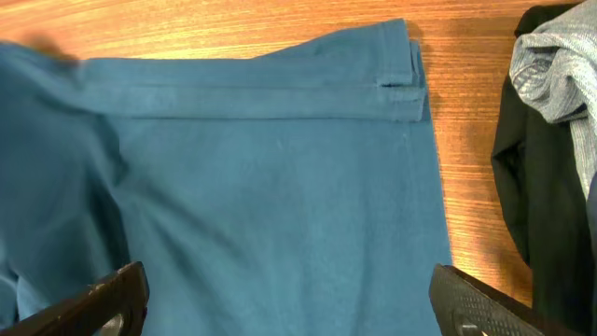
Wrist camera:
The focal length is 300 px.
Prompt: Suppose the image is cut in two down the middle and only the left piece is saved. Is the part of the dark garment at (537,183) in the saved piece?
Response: no

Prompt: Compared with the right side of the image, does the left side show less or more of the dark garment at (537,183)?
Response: less

